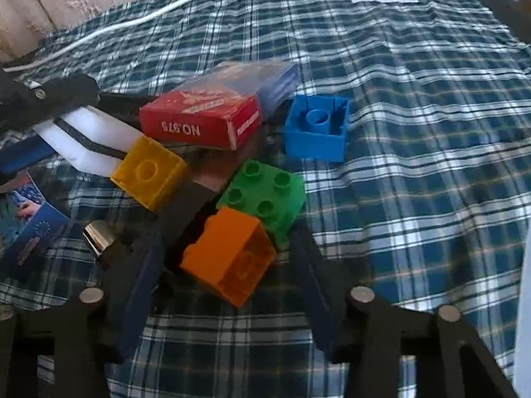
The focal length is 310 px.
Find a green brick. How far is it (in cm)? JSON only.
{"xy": [265, 197], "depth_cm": 13.6}
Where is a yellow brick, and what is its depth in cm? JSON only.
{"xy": [149, 177], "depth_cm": 15.8}
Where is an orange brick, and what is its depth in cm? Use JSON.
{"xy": [229, 256], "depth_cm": 11.1}
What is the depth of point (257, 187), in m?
0.143
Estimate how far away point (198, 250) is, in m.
0.117
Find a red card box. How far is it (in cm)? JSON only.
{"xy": [202, 119], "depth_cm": 14.6}
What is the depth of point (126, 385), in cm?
11.0
